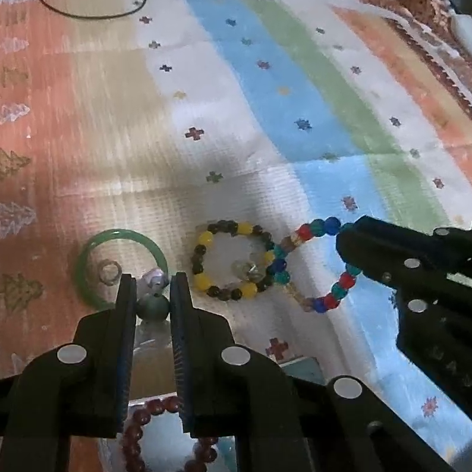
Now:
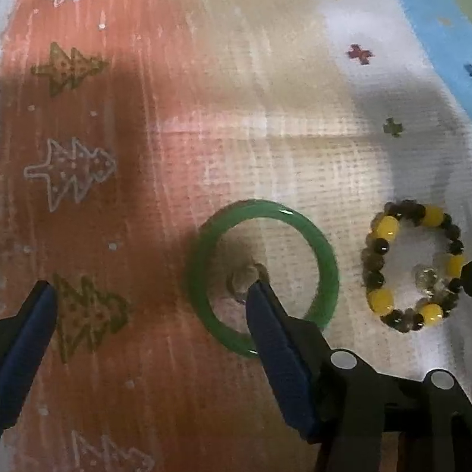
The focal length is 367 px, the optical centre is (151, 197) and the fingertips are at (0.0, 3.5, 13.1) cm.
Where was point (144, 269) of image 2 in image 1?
[51, 268]
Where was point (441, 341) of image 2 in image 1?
[261, 306]
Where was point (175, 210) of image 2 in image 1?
[68, 237]
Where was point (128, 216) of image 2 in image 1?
[42, 241]
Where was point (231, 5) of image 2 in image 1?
[107, 114]
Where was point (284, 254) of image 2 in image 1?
[134, 258]
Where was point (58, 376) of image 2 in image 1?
[5, 325]
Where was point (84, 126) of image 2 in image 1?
[17, 195]
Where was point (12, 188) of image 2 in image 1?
out of view
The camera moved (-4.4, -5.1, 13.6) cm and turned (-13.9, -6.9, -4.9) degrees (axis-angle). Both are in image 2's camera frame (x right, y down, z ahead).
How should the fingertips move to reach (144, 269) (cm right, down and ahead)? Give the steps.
Same point in image 1: (51, 268)
Lens distortion: small
Without the rotation = (51, 268) rotated by (13.9, 6.9, 4.9) degrees = (97, 171)
Disparity in y = 171 - 269 = -98 px
Pixels from centre = 171 - 197 = -26 px
Depth = (focal length · move down - pixels from centre · move ahead) / disparity = (367 · (-5.1) - (-26) · 13.6) / (-98) = (-1871.7 - (-353.6)) / (-98) = -1518.1 / (-98) = 15.5 cm
Right of the camera = (x - centre x) · depth / focal length = (144 - 151) · 15.5 / 367 = -0.3 cm
Down from the camera = (y - centre y) · depth / focal length = (269 - 197) · 15.5 / 367 = 3.0 cm
From the fingertips = (right, down, depth) - fingertips = (-0.3, 3.0, 15.5) - (0.0, 3.5, 13.1) = (-0.3, -0.5, 2.4) cm
Between the fingers? no
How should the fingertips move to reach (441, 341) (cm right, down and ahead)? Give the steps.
Same point in image 1: (261, 306)
Lens distortion: too large to triangulate
Depth ≈ 14.9 cm
Right of the camera ≈ 16.6 cm
Down from the camera ≈ 8.3 cm
From the fingertips = (right, down, depth) - fingertips = (16.6, 8.3, 14.9) - (0.0, 3.5, 13.1) = (16.6, 4.8, 1.8) cm
Between the fingers? no
